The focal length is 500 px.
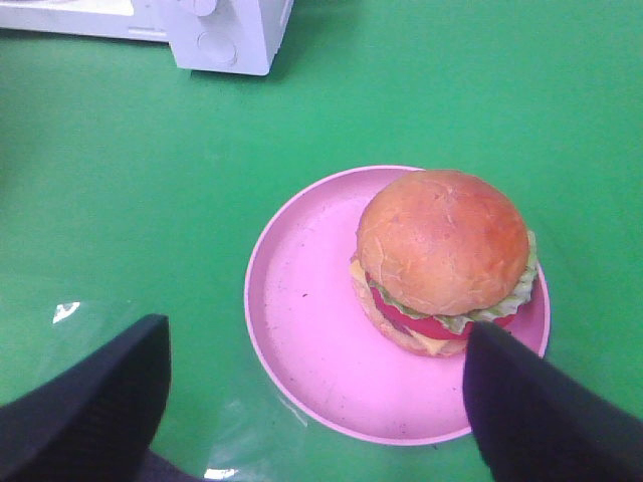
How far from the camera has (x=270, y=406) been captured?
1.142ft

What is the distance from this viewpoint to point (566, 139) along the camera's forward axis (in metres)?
0.450

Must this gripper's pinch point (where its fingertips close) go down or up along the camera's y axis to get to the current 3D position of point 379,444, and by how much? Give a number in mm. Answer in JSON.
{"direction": "down", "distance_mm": 115}

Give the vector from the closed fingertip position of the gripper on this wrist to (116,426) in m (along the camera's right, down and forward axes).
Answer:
(-0.036, 0.004, -0.031)

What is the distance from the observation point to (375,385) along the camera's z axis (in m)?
0.352

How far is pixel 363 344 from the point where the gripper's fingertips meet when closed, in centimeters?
25.5

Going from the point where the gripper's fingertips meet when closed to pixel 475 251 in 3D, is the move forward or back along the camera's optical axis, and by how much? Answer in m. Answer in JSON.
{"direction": "forward", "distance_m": 0.177}

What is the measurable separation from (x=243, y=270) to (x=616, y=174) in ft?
1.060

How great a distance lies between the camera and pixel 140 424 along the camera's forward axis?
10.1cm

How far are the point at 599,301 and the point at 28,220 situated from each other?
465 mm

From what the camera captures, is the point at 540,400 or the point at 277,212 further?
the point at 277,212

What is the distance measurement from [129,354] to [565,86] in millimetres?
495

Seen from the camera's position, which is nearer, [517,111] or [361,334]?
[361,334]

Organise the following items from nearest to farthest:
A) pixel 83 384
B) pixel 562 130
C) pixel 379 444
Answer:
1. pixel 83 384
2. pixel 379 444
3. pixel 562 130

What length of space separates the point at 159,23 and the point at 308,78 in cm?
15.9

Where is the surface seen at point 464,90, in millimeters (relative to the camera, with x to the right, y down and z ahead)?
(137, -127, 484)

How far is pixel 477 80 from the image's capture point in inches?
19.27

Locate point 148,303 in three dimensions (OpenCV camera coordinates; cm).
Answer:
(-13.6, 6.3, 39.4)

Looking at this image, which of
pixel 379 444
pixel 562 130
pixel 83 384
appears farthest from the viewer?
pixel 562 130

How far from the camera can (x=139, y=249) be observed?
41.6 centimetres

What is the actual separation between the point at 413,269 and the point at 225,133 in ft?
0.819

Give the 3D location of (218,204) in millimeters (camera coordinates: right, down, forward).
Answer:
(-89, -16, 434)

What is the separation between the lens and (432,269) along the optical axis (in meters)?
0.300

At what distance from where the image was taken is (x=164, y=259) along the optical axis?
1.349 ft

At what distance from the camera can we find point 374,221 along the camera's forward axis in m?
0.325

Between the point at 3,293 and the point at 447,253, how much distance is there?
34.7 centimetres

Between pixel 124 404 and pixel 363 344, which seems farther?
pixel 363 344
